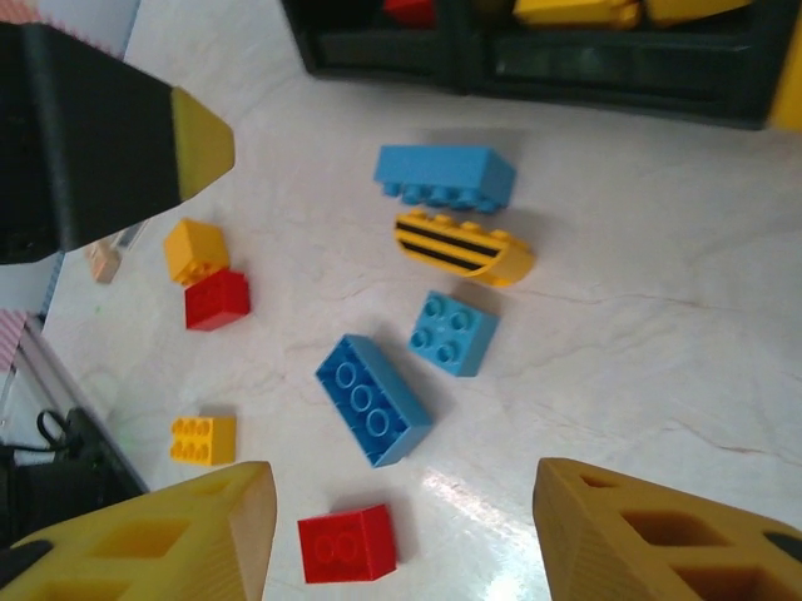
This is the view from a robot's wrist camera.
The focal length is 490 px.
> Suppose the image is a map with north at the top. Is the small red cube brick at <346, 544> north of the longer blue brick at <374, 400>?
no
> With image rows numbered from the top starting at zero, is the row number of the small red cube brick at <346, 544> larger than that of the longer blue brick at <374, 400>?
yes
